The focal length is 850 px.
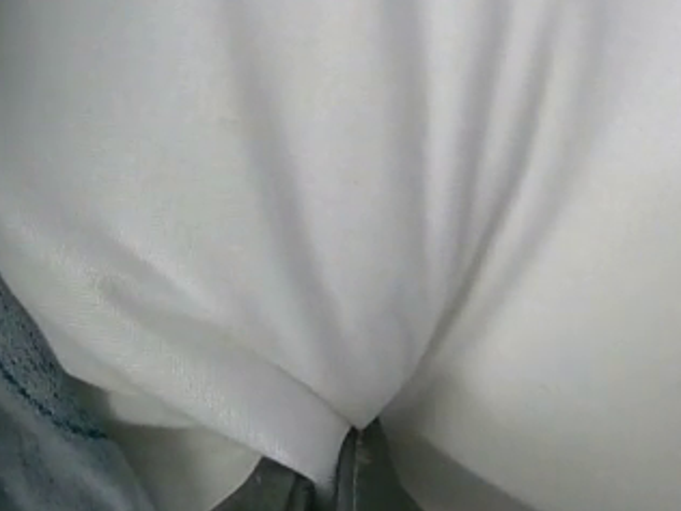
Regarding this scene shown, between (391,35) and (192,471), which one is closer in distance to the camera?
(391,35)

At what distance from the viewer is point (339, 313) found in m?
0.119

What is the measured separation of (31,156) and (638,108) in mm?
87

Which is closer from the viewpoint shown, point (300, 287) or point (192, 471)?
point (300, 287)

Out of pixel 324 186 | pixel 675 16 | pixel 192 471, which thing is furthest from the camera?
pixel 192 471

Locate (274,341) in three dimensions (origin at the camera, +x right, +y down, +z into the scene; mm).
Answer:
(-9, 13, 122)

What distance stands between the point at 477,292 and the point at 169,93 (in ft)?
0.164

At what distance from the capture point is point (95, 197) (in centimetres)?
12.7

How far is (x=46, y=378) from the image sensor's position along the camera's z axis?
14.0cm

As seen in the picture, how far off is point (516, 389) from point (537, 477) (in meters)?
0.015

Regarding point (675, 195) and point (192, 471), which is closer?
point (675, 195)

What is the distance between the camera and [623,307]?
0.344 ft

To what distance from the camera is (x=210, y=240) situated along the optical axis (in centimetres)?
12.2

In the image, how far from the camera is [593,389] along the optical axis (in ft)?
0.362

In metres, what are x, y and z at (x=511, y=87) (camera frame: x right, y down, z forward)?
(0.021, -0.020, 0.103)

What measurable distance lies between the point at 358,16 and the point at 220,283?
1.64 inches

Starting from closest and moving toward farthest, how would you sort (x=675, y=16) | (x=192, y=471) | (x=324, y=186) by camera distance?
1. (x=675, y=16)
2. (x=324, y=186)
3. (x=192, y=471)

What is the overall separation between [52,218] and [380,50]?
0.188 feet

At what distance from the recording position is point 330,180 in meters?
0.115

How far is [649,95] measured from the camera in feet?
0.315

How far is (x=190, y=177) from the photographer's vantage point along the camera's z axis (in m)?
0.120

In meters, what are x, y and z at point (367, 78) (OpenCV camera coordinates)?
(0.003, -0.022, 0.110)
